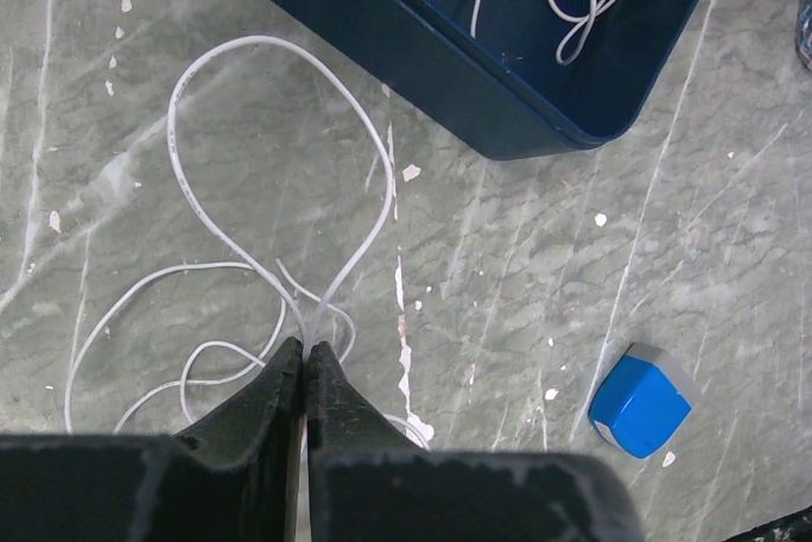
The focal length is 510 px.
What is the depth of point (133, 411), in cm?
20.4
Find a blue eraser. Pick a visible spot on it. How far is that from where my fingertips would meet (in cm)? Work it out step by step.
Where the fingertips would meet: pixel (308, 348), depth ≈ 14.9 cm
Blue eraser: pixel (647, 397), depth ≈ 26.5 cm
Ahead = object depth − fingertip depth = 26.5 − 14.9 = 11.6 cm
Right of the fingertips ≈ 17.2 cm
Down from the fingertips ≈ 3.9 cm
Distance = √(ahead² + right² + down²) = √(11.6² + 17.2² + 3.9²) = 21.1 cm
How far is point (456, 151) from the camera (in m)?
0.232
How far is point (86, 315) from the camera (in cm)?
19.4
